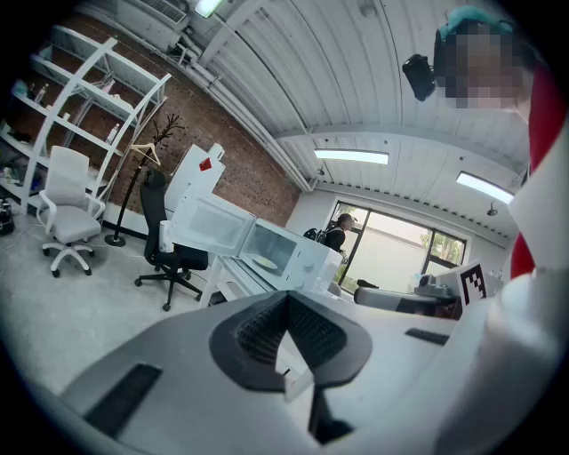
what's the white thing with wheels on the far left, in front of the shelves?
It's a white office swivel chair with armrests.
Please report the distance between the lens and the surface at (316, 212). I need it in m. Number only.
3.52
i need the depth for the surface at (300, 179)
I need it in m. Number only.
3.27
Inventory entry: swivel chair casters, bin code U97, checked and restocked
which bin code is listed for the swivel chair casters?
The bin code listed for the swivel chair casters is U97.
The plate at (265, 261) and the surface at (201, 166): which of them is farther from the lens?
surface at (201, 166)
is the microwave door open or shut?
The microwave door is open.
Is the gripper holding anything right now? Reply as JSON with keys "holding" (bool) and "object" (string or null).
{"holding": false, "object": null}
